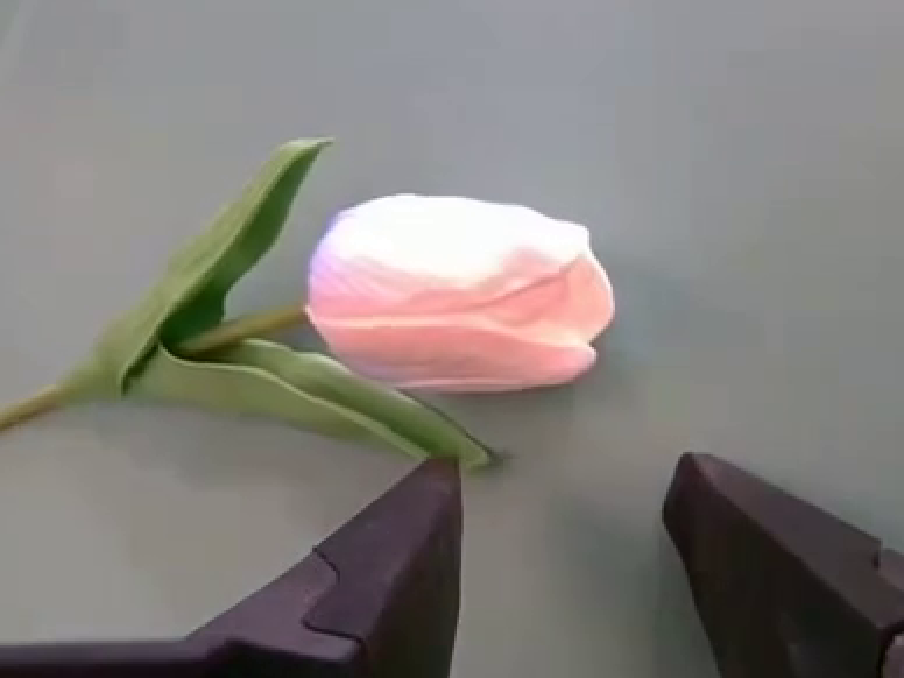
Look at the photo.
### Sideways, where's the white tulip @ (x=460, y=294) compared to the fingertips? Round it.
For the white tulip @ (x=460, y=294): 0.02 meters left.

